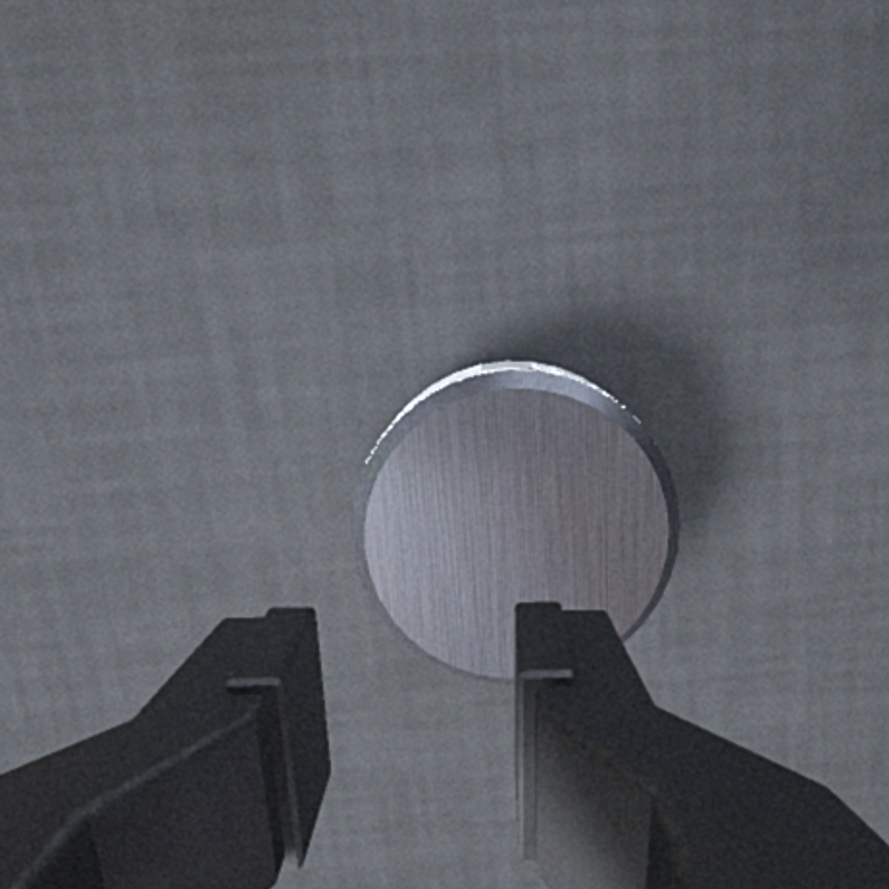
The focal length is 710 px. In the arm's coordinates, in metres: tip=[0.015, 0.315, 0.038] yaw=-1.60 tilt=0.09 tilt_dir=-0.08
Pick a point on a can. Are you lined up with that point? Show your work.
Can: at (510, 514)
Spot straight below the gripper: (454, 495)
Offset right in the image ~ 0.014 m
Offset up in the image ~ -0.006 m
Image right, in the arm's axes = (cos(yaw), sin(yaw)) = (cos(-1.60), sin(-1.60)) = (-0.029, -1.000)
Image up, in the arm's axes = (-sin(yaw), cos(yaw)) = (1.000, -0.029)
Move = offset right * image right + offset up * image up = 0.014 * (-0.029, -1.000) + (-0.006) * (1.000, -0.029) = (-0.006, -0.014) m
Goal = tip + move = (0.015, 0.315) + (-0.006, -0.014) = (0.009, 0.301) m
Distance to move = sqrt((-0.006)**2 + (-0.014)**2) = 0.015 m
Lined up (within 0.02 m)? 0.015 < 0.02, so yes
